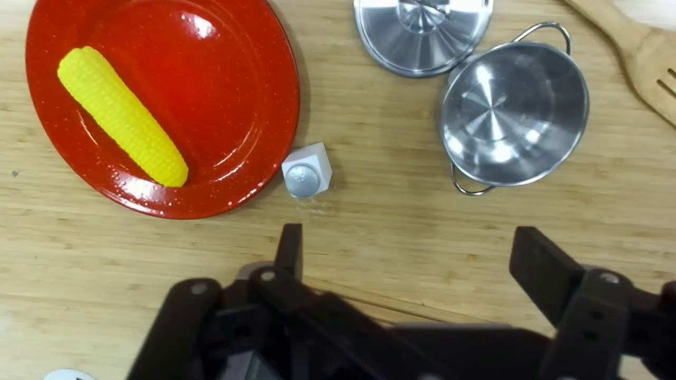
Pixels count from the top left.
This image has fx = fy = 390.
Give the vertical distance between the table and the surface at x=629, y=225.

about 0.0 centimetres

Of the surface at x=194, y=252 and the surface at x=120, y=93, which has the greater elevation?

the surface at x=120, y=93

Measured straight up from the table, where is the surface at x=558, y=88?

about 4.4 centimetres

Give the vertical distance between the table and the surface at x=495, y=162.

about 4.1 centimetres

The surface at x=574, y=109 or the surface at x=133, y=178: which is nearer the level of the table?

the surface at x=133, y=178

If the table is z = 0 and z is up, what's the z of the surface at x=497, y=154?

about 3.5 centimetres

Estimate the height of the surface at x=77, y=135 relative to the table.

about 2.4 centimetres

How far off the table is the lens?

about 39.1 centimetres

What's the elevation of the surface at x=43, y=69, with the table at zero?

about 2.9 centimetres

